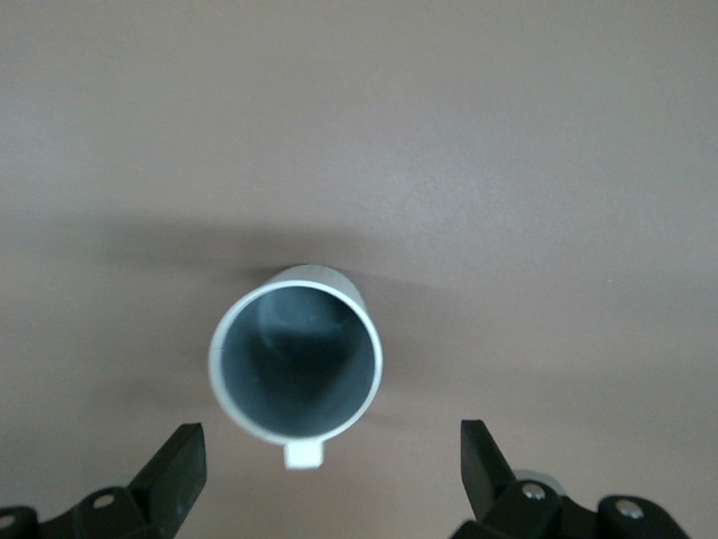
How much lateral travel brings the tool tip in line with the cup located at 295,348? Measure in cm. Roughly is fine.
left: 3
Measured only along the gripper's pointing direction, how far away from the fingertips is the cup located at 295,348? Measure in cm. Roughly is fine. Digits only.
14
